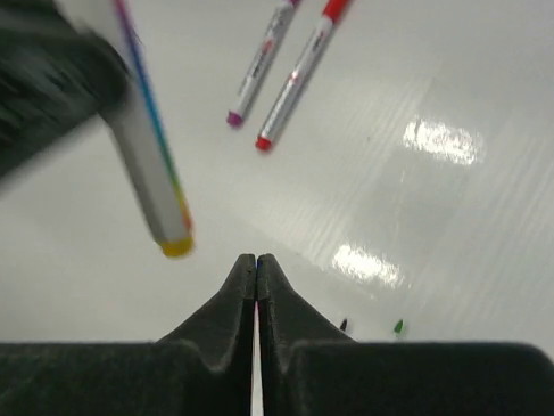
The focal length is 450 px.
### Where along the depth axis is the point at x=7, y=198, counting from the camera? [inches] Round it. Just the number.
17

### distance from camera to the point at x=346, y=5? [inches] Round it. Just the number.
12

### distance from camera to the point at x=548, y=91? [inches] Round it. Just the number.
9

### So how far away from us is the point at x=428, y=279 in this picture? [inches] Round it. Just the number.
9

